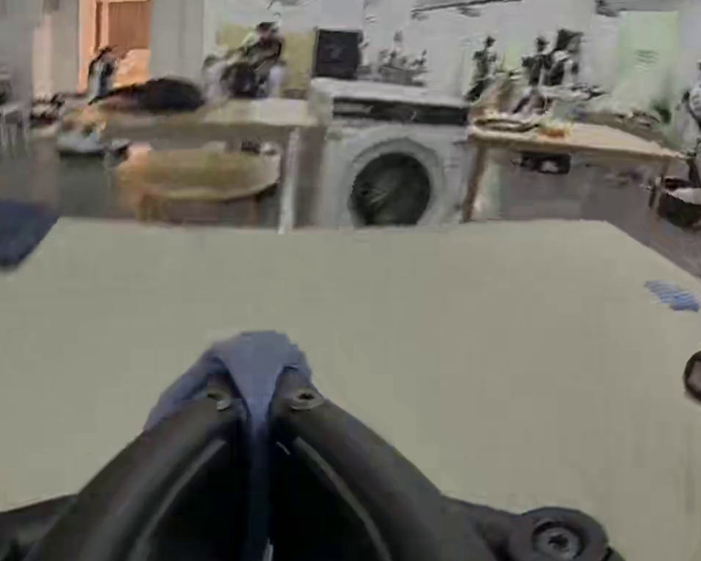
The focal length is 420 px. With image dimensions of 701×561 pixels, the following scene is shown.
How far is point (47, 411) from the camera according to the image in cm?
42.3

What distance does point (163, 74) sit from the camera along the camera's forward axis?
5.073m

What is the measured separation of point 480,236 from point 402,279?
37.4cm

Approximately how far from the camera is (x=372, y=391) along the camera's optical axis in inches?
23.24

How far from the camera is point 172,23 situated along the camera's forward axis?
186.68 inches

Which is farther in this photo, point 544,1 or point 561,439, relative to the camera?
point 544,1

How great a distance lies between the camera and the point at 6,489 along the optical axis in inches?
12.40

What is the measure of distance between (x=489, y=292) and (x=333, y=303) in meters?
0.342

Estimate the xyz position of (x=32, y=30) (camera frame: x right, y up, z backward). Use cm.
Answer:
(-408.5, 316.4, -358.9)

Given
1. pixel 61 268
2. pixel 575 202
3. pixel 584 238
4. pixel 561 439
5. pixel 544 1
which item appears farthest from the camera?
pixel 544 1

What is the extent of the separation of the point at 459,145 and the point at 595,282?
816 mm

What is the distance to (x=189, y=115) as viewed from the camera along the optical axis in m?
1.398

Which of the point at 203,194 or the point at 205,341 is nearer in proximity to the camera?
the point at 205,341

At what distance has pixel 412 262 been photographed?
3.161 feet

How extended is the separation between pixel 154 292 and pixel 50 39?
238.42 inches

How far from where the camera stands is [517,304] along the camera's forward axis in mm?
839

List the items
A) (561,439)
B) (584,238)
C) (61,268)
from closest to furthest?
(561,439) → (61,268) → (584,238)

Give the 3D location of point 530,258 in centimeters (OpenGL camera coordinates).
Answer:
(47.3, 3.8, -104.5)

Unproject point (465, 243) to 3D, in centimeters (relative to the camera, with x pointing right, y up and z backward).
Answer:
(30.4, 8.7, -108.8)

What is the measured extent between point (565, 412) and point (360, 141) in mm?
1141

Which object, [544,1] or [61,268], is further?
[544,1]

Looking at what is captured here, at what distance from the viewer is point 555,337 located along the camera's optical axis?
746 mm

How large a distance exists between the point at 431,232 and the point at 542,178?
3.875 metres
